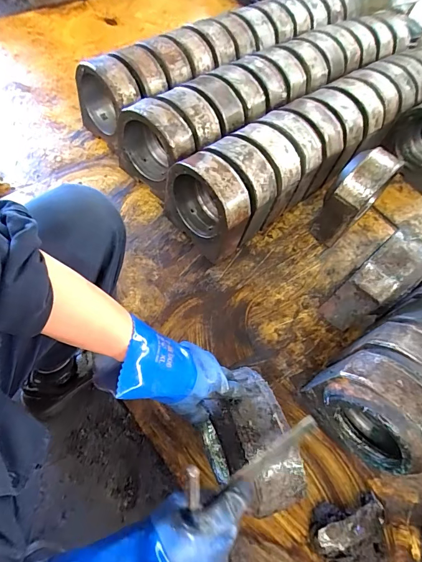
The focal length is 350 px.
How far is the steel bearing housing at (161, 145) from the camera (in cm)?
97.3
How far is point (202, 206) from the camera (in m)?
0.848
